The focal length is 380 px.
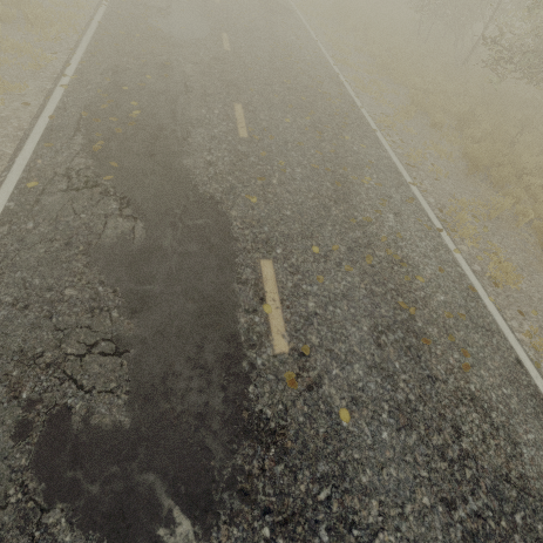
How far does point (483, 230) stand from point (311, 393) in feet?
18.6

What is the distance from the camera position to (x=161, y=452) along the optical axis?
143 inches

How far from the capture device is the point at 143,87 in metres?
8.46

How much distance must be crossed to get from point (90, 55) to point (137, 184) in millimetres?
5338

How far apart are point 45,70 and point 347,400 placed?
9410 mm

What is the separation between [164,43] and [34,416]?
33.4 ft

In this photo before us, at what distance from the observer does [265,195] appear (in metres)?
6.54

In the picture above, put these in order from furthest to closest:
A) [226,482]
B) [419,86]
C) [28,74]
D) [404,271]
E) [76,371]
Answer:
[419,86] > [28,74] > [404,271] > [76,371] > [226,482]

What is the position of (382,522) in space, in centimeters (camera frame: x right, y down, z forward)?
(105, 232, 352)

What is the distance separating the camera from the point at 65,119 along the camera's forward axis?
7170mm

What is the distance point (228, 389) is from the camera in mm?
4123

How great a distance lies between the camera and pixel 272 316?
4.85m

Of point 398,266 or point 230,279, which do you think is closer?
point 230,279

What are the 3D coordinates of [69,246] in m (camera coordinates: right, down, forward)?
(-2.63, -0.34, 5.13)

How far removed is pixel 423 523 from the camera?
3571mm

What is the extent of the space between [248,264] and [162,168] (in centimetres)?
257

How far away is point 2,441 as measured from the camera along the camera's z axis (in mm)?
3565

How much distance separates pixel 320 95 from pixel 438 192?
4369mm

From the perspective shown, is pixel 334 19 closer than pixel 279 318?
No

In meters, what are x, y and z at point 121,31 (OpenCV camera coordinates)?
(-4.15, -6.74, 10.53)

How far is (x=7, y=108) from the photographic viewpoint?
735 centimetres

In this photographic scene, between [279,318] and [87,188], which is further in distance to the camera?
[87,188]

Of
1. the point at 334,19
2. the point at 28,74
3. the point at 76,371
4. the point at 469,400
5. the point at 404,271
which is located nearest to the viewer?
the point at 76,371
